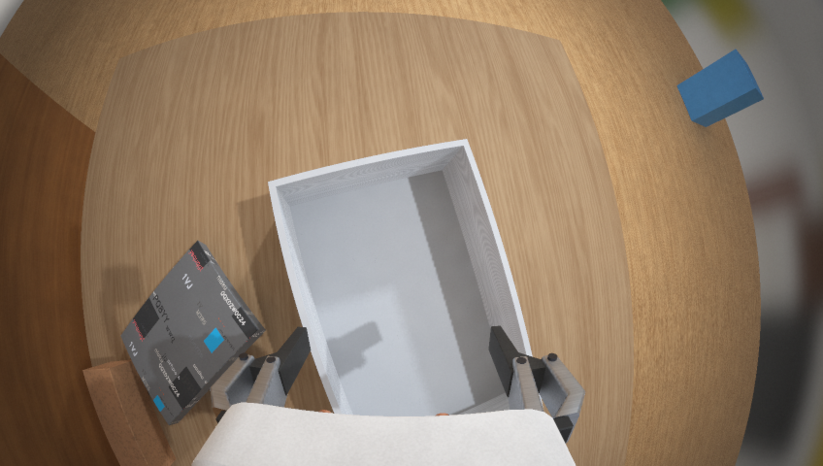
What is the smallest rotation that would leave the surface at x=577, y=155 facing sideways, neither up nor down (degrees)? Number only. 90
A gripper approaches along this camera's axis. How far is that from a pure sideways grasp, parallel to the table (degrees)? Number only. 75
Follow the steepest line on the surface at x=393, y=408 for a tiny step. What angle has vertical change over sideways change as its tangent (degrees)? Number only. 0
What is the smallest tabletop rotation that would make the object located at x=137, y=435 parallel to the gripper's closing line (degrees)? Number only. 76
